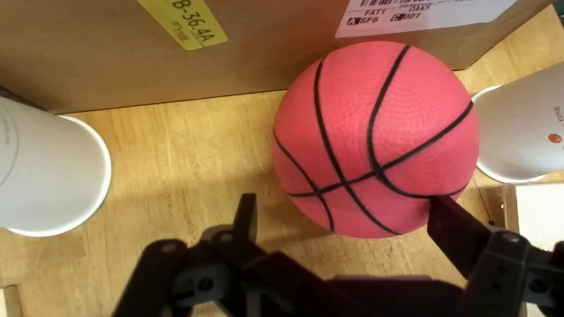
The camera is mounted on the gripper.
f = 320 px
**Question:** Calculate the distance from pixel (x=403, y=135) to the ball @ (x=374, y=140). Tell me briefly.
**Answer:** About 0.5 inches.

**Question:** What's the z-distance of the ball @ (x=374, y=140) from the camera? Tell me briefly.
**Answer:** Roughly 5.6 inches.

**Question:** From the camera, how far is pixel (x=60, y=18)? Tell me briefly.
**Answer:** Around 5.3 inches.

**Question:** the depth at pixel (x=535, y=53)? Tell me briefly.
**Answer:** I'd estimate 11.6 inches.

